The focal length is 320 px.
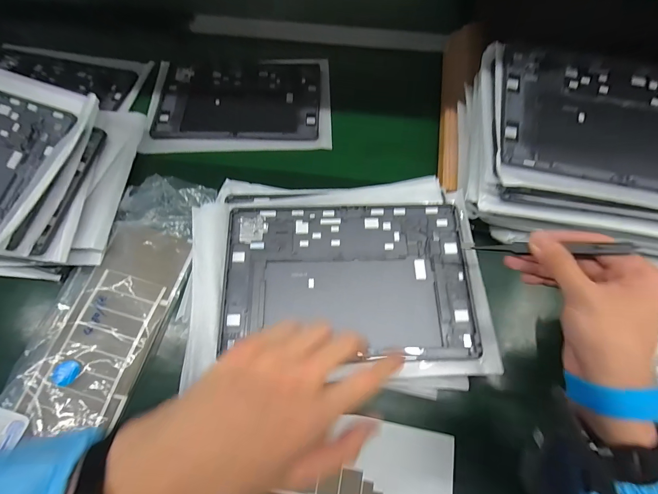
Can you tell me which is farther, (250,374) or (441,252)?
(441,252)

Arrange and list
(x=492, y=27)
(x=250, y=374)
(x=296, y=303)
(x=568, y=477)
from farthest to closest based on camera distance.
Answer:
(x=492, y=27), (x=296, y=303), (x=568, y=477), (x=250, y=374)

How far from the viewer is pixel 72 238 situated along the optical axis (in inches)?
14.65

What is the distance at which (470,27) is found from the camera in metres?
0.548

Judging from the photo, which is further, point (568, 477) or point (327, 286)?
point (327, 286)

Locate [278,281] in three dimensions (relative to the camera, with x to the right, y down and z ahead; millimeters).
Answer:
(-53, 36, 336)

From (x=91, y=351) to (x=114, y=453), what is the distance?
0.223 m

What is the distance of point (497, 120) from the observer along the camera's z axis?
356mm

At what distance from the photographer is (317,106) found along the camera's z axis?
519mm

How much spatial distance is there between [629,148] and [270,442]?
458 millimetres

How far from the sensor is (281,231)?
1.167 ft

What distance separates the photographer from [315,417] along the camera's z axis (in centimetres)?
17.3

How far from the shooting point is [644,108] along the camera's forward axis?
14.43 inches

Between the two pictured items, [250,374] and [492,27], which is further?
[492,27]

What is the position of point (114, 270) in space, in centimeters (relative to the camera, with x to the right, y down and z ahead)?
(-26.3, 2.9, 39.2)

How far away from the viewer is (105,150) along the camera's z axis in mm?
403

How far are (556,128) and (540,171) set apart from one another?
0.203 feet

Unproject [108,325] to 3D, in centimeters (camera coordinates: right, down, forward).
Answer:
(-25.2, 9.0, 36.7)

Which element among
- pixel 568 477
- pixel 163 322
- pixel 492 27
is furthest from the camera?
pixel 492 27

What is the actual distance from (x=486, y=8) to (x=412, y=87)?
0.601ft

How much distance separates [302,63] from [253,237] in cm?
36.7

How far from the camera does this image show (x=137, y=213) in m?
0.419

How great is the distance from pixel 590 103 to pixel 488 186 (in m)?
0.161
